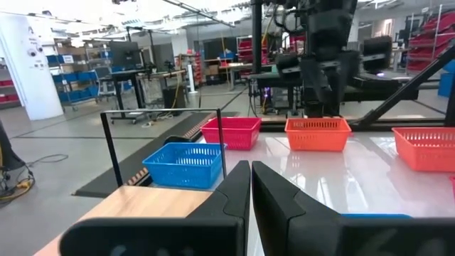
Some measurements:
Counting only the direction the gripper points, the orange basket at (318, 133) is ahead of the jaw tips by 35.8 centimetres.
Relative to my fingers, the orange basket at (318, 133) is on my right.
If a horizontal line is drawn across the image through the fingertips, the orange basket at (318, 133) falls above it.
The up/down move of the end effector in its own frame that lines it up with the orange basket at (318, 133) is 11.7 centimetres down.
